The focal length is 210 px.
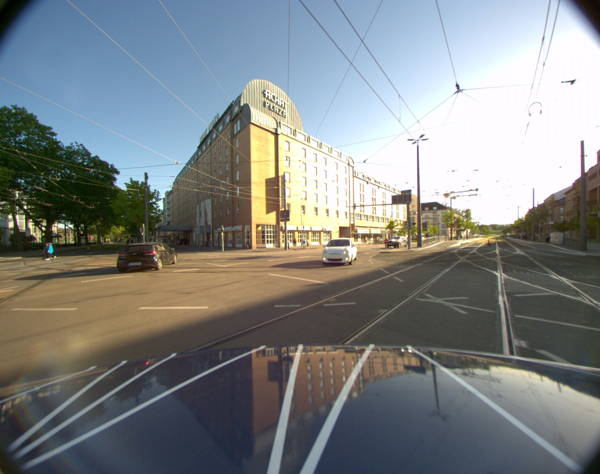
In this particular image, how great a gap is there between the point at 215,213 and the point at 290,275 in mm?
40935

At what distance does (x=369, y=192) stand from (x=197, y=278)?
58.9 meters

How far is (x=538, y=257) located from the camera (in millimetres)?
11960

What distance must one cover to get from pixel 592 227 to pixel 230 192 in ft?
262

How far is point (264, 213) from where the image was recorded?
3363 centimetres

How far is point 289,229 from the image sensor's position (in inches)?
1457

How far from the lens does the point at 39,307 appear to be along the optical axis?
17.4ft

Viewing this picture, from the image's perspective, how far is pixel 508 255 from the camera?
43.8ft

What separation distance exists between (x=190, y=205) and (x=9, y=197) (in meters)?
35.5

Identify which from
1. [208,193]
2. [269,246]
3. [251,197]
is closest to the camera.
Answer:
[251,197]

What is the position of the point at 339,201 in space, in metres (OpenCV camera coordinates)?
(8.97, -8.86, 49.22)

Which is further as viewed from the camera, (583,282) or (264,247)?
(264,247)

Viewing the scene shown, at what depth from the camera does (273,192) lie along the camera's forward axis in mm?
35015

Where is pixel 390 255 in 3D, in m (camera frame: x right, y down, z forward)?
(5.95, 1.08, 14.11)

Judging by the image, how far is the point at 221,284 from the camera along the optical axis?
778 centimetres

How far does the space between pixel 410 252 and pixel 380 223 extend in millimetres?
53064

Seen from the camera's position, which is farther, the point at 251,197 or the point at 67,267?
the point at 251,197

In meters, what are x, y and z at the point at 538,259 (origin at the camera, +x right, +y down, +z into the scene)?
(12.74, 1.07, 11.32)

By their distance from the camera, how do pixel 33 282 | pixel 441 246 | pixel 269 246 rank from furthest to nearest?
pixel 269 246
pixel 441 246
pixel 33 282

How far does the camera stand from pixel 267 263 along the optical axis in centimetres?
1336

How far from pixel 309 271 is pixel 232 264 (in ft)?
18.4

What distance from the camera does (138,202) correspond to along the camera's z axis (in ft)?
90.5

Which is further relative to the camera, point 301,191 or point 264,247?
point 301,191
